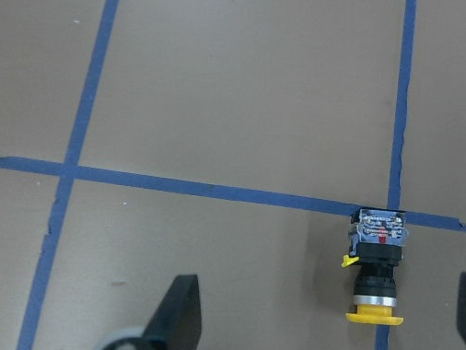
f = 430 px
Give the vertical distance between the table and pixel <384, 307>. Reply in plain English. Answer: Measured up from the table, pixel <384, 307> is at 2.6 centimeters.
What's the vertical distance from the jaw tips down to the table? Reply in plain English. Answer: To bring its tips level with the table, the hand must descend 15.7 centimeters.
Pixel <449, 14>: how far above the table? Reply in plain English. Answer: Relative to the table, the height of pixel <449, 14> is 0.0 centimeters.
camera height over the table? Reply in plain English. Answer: The camera is 31.8 centimeters above the table.
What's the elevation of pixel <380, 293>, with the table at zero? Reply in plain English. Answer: Relative to the table, the height of pixel <380, 293> is 2.8 centimeters.
